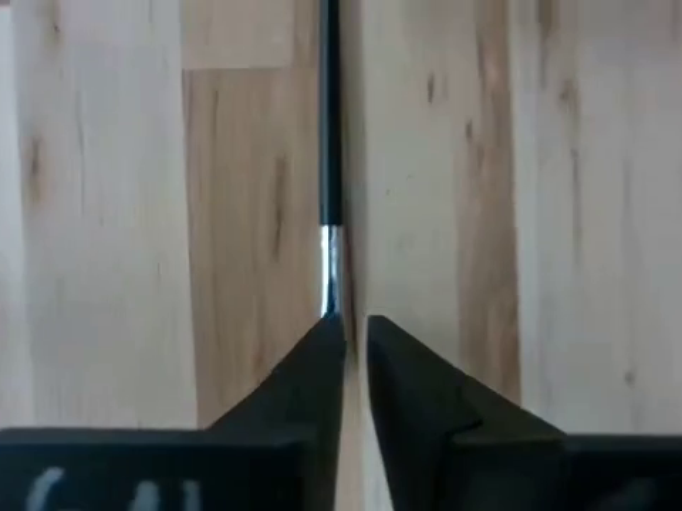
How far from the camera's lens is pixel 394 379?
8.2 cm

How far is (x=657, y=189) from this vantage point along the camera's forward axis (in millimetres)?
128

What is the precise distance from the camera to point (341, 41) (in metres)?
0.122

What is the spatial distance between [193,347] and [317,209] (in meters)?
0.049

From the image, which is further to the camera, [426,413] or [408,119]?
[408,119]

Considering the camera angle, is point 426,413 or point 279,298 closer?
point 426,413

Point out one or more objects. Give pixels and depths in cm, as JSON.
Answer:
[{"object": "thin brush", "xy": [328, 135], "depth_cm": 12.2}]

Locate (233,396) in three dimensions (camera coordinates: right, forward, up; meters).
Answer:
(-0.029, 0.122, -0.038)

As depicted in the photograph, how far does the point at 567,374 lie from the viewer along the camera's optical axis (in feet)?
0.417

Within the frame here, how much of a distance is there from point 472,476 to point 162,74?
117 millimetres

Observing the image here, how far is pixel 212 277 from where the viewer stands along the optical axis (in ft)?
0.397

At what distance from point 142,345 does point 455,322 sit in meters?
0.084

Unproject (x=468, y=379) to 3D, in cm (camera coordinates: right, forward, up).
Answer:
(2.0, 7.5, -2.0)

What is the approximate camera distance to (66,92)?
11.8cm

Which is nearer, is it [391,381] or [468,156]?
[391,381]

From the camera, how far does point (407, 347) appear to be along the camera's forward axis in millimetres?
88

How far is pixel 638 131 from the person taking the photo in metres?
0.128

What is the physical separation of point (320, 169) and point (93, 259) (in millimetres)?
65
